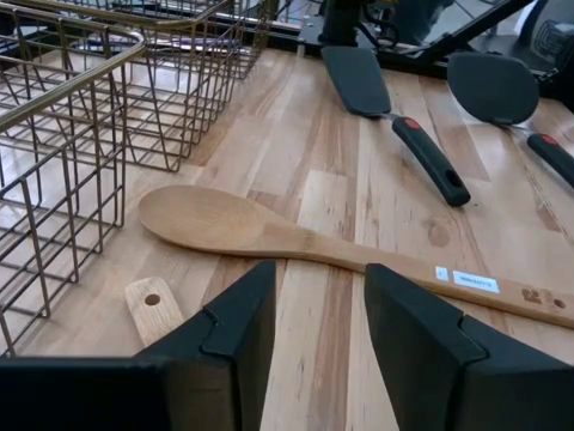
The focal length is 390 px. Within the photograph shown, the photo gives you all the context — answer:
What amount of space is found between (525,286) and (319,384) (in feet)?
0.55

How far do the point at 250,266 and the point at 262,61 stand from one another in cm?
44.1

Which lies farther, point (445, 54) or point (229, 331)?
point (445, 54)

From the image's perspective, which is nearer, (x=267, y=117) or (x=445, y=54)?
(x=267, y=117)

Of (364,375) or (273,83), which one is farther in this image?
(273,83)

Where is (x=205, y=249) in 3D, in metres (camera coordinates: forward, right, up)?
(0.264, -0.056, -0.023)

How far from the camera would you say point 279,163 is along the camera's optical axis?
37.5 cm

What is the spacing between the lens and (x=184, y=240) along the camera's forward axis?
26.7cm

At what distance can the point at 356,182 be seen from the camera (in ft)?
1.20

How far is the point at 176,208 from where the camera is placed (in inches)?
11.49

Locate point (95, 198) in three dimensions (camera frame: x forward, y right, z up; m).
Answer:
(0.298, -0.148, 0.013)

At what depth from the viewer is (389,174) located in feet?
1.26

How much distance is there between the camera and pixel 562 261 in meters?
0.31

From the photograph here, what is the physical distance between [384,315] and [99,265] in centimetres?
21.4

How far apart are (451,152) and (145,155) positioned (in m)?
0.33

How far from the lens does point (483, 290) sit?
0.26 meters

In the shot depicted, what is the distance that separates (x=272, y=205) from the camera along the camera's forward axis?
0.32 metres

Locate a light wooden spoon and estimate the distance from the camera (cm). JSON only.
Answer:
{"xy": [319, 244], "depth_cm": 27.8}
